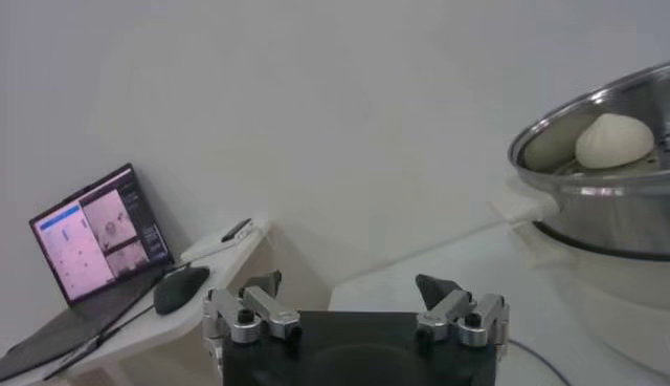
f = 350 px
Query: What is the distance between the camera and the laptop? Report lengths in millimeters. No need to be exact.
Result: 834 millimetres
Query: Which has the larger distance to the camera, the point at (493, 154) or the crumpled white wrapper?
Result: I can't see the crumpled white wrapper here.
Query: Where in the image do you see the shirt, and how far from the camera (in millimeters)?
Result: No shirt in view, so I can't say.
